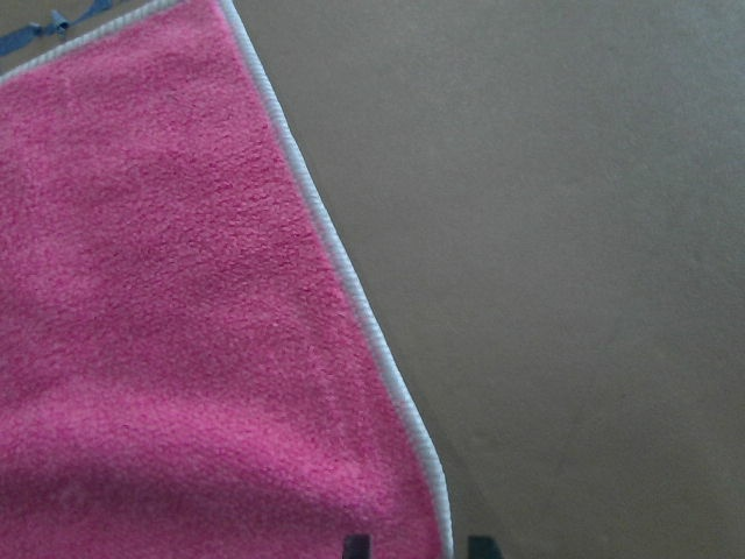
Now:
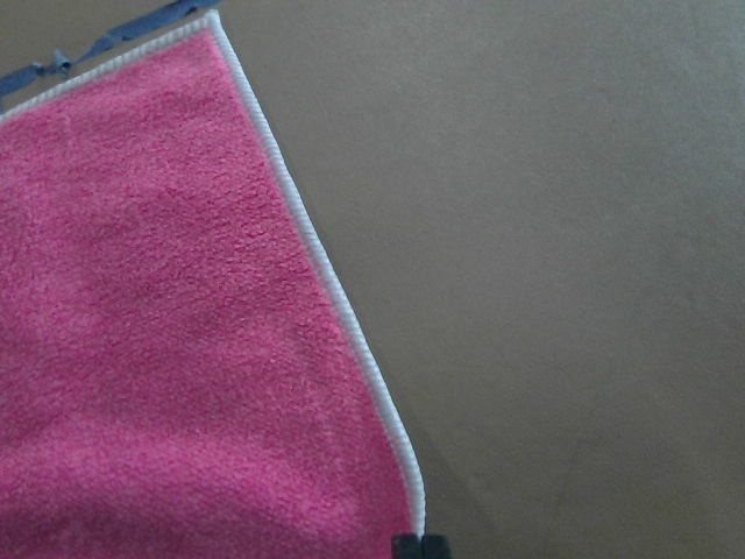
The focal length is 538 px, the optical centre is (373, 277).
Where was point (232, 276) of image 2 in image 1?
[234, 240]
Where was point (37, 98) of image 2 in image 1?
[37, 59]
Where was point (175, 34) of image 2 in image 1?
out of view
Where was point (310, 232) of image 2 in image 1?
[313, 196]
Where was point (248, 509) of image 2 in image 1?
[250, 468]
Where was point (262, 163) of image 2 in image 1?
[265, 126]
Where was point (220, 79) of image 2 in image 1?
[223, 40]
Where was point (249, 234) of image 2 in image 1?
[252, 198]
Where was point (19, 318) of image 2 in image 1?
[18, 280]
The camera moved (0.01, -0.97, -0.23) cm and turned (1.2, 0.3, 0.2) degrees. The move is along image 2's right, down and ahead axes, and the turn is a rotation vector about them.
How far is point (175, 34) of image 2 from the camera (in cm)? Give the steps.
In image 1: out of view, so can't triangulate
Depth ≈ 23.4 cm
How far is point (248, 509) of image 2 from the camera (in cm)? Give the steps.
In image 1: (250, 468)
Lens distortion: small
Corrected for the turn = (250, 468) rotated by (-1.2, -0.3, -0.2) degrees = (247, 481)
Disparity in y = 481 − 509 = -28 px
Pixels from centre = 481 − 277 = 204 px
Depth = (focal length × move down − pixels from centre × move ahead) / disparity = (538 × (-0.97) − 204 × (-0.23)) / (-28) = (-521.86 − (-46.92)) / (-28) = -474.94 / (-28) = 17.0 cm
